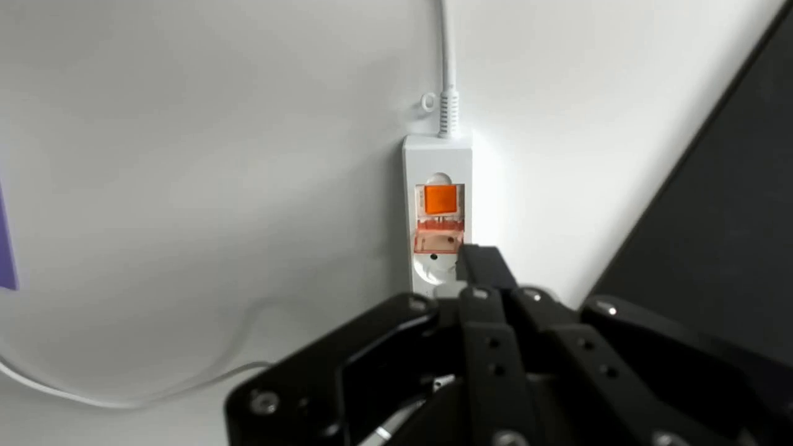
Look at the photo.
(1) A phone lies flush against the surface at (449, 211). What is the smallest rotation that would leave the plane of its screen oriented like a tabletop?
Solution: 9°
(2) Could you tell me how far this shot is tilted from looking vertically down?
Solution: 26°
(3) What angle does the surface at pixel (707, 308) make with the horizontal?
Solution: 2°
